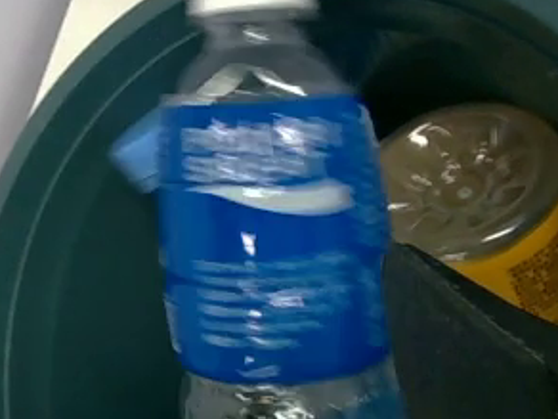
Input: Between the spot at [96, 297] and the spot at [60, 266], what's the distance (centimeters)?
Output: 2.0 cm.
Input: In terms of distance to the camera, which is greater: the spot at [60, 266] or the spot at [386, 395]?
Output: The spot at [60, 266].
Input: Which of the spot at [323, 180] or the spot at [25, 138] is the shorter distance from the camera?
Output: The spot at [323, 180].
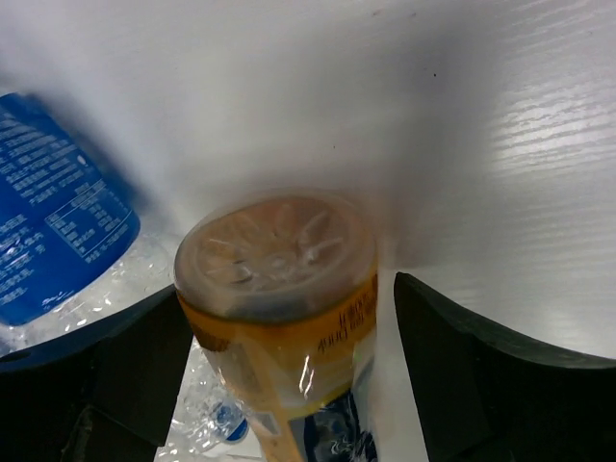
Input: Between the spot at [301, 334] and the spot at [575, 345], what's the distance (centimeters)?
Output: 12.7 cm.
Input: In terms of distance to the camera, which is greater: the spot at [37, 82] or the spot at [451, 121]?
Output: The spot at [37, 82].
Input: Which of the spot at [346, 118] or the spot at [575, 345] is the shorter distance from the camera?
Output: The spot at [346, 118].
